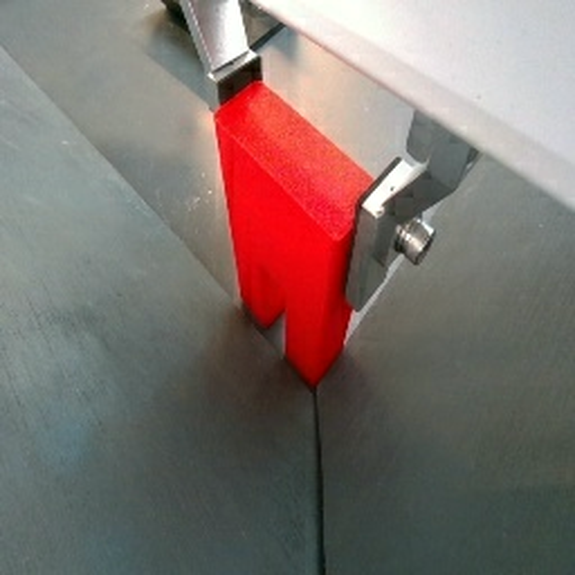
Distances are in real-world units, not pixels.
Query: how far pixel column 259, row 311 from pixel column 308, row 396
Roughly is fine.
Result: approx. 0.05 m
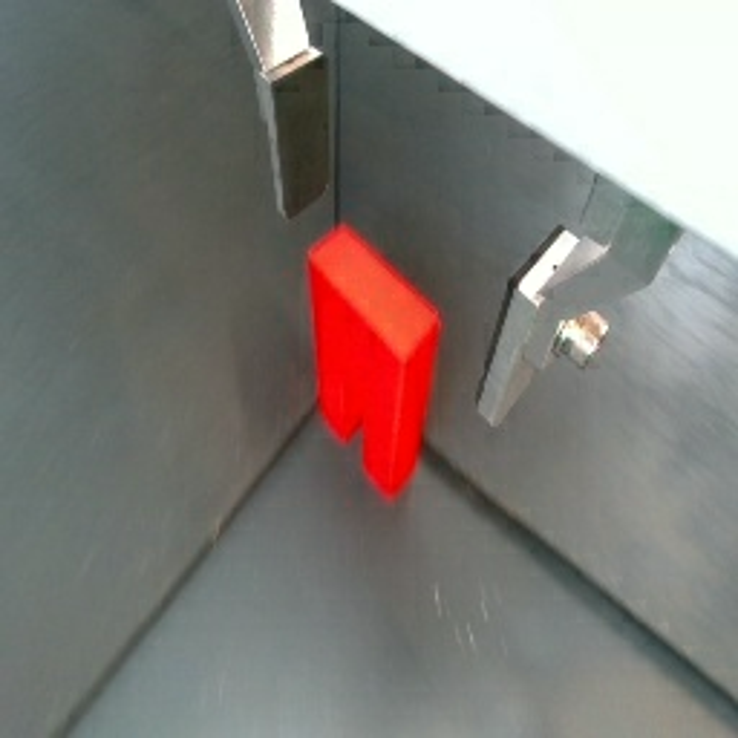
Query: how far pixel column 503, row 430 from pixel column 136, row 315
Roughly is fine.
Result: approx. 0.20 m
